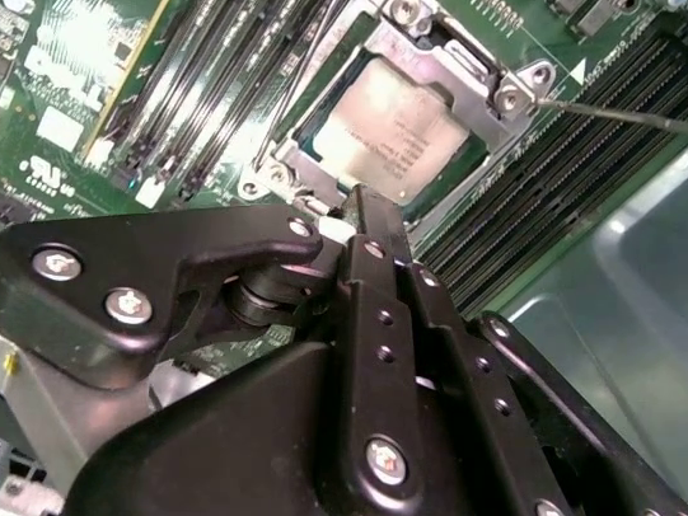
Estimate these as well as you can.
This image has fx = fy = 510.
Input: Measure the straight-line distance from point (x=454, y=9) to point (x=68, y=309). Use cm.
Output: roughly 14.5 cm
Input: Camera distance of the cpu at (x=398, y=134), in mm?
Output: Somewhere near 173 mm.
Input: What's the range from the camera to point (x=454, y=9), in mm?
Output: That's 159 mm.
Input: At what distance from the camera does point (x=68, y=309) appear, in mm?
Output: 66 mm.
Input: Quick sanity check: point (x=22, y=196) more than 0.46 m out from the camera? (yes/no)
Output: no
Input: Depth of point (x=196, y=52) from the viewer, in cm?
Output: 16.0 cm or so.
